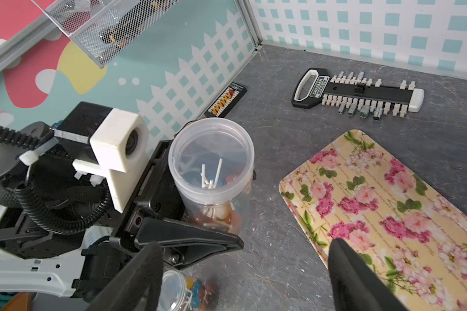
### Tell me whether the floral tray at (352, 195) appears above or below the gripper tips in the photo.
above

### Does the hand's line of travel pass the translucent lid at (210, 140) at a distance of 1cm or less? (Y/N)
N

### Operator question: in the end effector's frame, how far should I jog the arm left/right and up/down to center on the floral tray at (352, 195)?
20.8cm right, 20.9cm down

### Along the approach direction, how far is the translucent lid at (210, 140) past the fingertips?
7.6cm

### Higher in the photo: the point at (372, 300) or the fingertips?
the fingertips

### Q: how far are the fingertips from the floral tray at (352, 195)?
40.4cm

